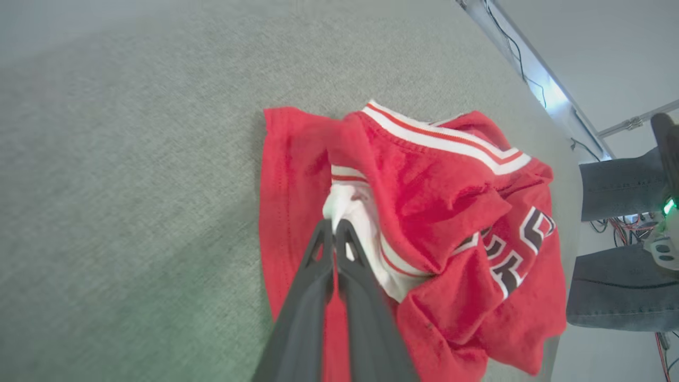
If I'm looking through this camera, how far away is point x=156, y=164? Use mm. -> Maybe 144 millimetres.
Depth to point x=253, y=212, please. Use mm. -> Looks like 157 millimetres.
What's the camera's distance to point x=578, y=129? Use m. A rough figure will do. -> I'd say 1.07 metres.
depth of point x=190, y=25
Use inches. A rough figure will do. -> Roughly 7 inches from the viewpoint.
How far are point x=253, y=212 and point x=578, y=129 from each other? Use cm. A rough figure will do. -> It comes to 145 centimetres.
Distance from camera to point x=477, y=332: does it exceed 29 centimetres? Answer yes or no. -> No.
